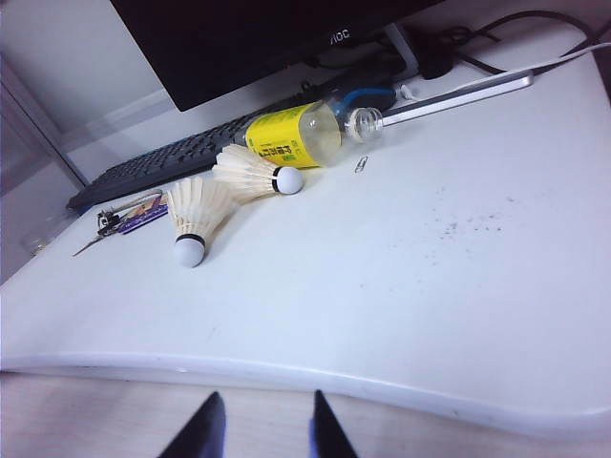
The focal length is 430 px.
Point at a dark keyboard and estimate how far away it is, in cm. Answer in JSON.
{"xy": [192, 155], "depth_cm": 62.4}
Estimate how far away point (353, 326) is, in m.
0.246
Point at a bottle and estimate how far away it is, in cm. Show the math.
Position in the image: (300, 137)
Endpoints: (302, 106), (316, 165)
Apparent size = sqrt((316 - 302)**2 + (165 - 106)**2) = 61 px
Real size ~ 6.0 cm
Distance = focal length * real size / apparent size = 430 * 6.0 / 61 = 42.3 cm
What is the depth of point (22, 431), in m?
0.406
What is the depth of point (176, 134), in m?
0.782
